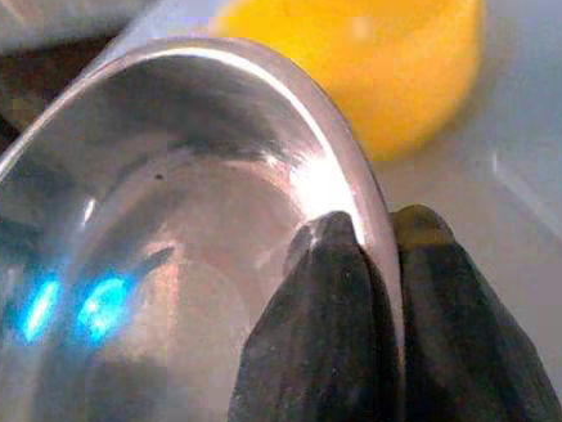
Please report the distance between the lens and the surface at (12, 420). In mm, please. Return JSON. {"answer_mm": 168}
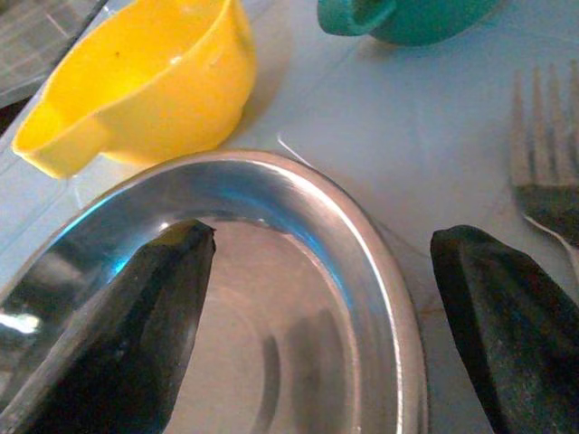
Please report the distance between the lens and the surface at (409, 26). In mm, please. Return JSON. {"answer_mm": 155}
